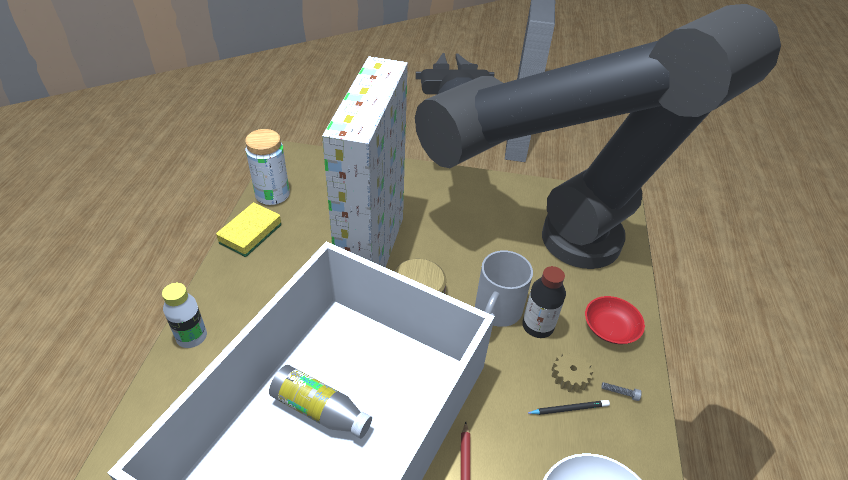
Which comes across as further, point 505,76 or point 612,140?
point 505,76

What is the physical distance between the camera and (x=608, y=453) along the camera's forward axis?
76.1 centimetres

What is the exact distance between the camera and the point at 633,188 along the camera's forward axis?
87.2 cm

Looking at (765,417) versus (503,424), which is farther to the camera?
(765,417)

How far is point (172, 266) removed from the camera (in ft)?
7.159

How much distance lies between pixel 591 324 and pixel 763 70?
40.9 centimetres

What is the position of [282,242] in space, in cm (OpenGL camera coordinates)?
(-23.8, -0.4, -99.6)

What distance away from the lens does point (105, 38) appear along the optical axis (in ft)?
9.433

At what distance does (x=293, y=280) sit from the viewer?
78.3cm

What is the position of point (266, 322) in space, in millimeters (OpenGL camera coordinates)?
(-200, -105, -751)

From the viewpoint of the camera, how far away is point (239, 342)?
71.1cm

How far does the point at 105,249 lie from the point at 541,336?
75.77 inches

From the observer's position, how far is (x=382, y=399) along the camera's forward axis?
0.796m

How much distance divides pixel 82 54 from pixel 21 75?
284mm

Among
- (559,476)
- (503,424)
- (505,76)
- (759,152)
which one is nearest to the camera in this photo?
(559,476)

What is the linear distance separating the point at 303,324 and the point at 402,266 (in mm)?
177

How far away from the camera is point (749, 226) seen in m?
2.487
